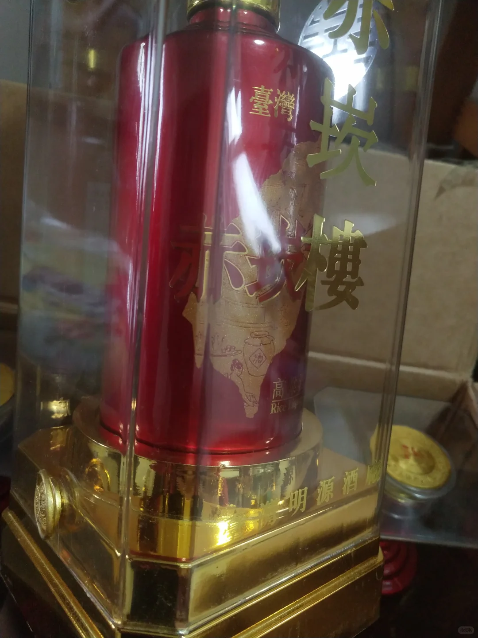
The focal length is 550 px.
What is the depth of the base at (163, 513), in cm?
23.3
